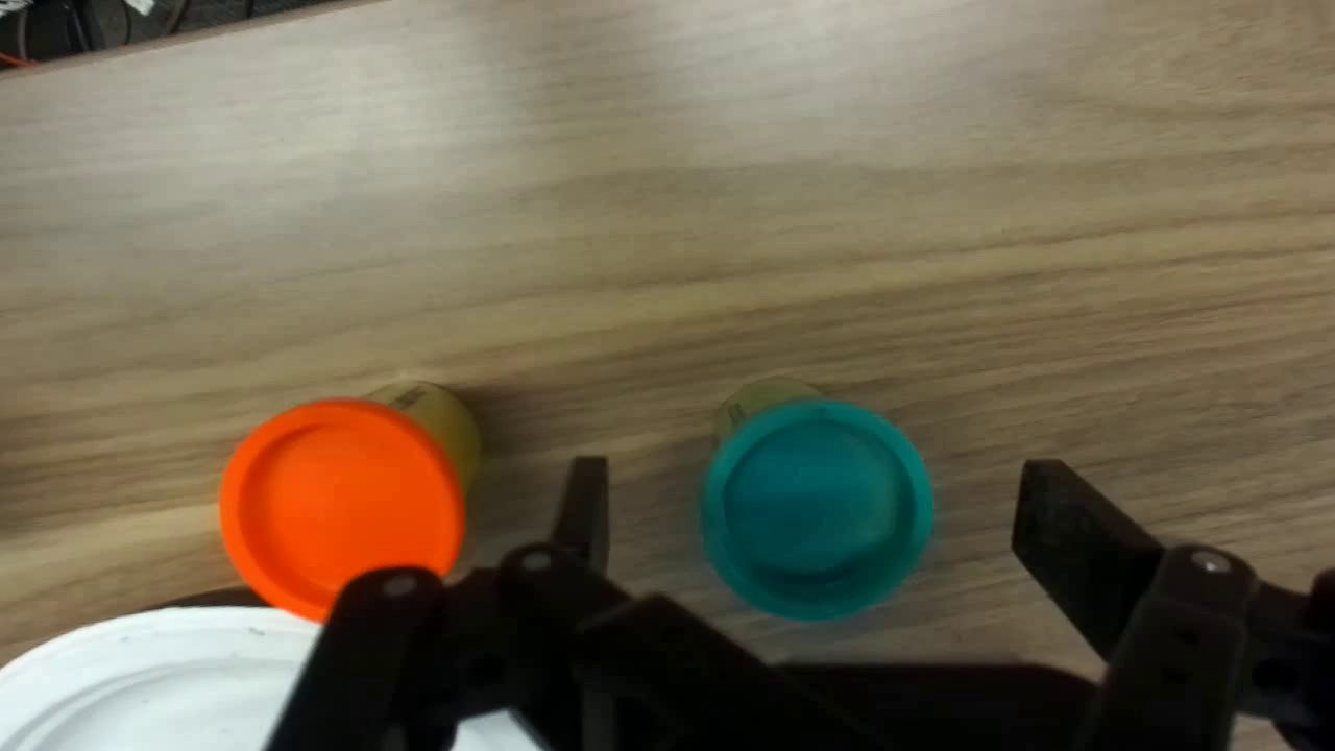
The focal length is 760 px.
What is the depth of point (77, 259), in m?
0.204
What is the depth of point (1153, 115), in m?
0.201
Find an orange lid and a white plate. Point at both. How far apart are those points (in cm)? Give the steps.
Orange lid: at (340, 499), depth ≈ 16.7 cm
White plate: at (164, 679), depth ≈ 22.0 cm
Offset across the image ≈ 9.5 cm
Depth offset = 22.0 - 16.7 = 5.3 cm
Total distance = √(offset across the image² + depth offset²) = √(9.5² + 5.3²) = 10.9 cm
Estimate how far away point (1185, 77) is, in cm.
19.9
